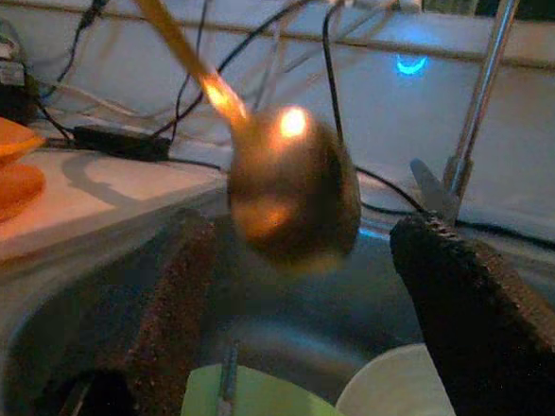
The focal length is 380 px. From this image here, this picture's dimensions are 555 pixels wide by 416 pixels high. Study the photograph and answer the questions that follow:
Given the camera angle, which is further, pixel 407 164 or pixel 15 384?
pixel 407 164

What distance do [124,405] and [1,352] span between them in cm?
15.7

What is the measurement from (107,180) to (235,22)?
0.874 feet

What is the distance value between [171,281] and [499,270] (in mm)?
61

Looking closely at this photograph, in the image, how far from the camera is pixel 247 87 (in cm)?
53.8

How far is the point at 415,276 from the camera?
3.68 inches

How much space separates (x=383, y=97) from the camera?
48.0 centimetres

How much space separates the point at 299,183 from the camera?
0.104 metres

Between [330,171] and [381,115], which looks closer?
[330,171]

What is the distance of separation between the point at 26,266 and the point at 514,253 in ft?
1.519

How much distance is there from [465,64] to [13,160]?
1.499 ft

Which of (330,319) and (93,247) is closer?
(93,247)

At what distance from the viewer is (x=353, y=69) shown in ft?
1.585

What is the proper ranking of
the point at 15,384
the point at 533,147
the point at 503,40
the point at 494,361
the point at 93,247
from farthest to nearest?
the point at 533,147 > the point at 503,40 > the point at 93,247 > the point at 15,384 > the point at 494,361

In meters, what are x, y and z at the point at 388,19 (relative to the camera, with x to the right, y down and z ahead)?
(0.128, -0.218, 0.440)

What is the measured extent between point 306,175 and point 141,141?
518 mm

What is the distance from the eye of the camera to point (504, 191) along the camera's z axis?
1.546ft

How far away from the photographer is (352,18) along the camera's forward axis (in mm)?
448

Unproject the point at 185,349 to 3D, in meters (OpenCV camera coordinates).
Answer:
(-0.018, 0.028, 0.076)

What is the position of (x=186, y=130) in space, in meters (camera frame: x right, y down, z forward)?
(-0.142, -0.120, 0.595)

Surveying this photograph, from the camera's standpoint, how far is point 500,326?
65mm

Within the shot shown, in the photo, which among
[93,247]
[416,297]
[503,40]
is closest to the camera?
[416,297]

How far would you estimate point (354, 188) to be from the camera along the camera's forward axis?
0.383 feet
